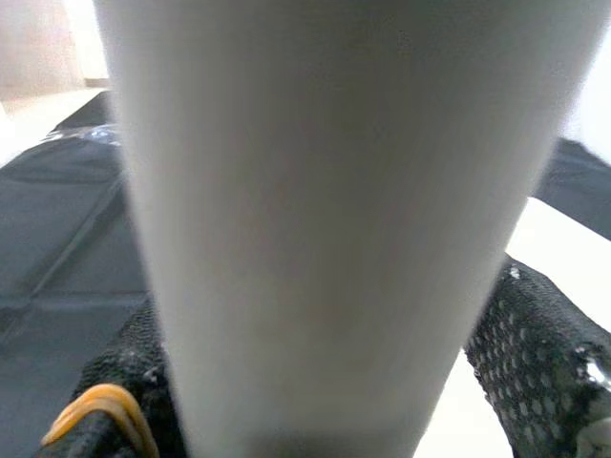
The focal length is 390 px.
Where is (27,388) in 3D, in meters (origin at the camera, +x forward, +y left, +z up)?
(0.230, 0.167, -0.098)

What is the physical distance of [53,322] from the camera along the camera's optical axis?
27.3 centimetres

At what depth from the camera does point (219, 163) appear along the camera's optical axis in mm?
49

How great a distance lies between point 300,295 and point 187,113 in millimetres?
29

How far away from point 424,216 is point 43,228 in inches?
16.54

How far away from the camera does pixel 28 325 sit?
0.270 metres

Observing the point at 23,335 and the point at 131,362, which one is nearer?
the point at 131,362

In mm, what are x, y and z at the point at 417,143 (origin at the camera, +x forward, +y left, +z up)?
(46, -13, 10)

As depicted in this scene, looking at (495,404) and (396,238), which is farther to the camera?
(495,404)

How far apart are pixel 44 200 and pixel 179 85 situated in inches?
17.92

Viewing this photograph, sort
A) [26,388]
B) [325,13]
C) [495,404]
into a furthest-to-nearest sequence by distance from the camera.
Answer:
[26,388] → [495,404] → [325,13]

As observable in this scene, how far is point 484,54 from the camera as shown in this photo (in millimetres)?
44

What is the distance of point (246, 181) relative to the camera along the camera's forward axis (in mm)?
49

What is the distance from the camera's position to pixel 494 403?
0.072m

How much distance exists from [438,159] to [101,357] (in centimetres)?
5.8

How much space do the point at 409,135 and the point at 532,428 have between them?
0.169 feet

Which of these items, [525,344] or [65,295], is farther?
[65,295]

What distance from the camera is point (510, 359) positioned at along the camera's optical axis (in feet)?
0.213

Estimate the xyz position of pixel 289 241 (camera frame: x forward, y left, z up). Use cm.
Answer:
(5.1, 0.2, -0.2)

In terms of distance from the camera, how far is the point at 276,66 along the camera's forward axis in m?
0.045

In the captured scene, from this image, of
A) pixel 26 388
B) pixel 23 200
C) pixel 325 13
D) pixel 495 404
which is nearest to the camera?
pixel 325 13

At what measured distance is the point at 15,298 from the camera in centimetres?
29.1
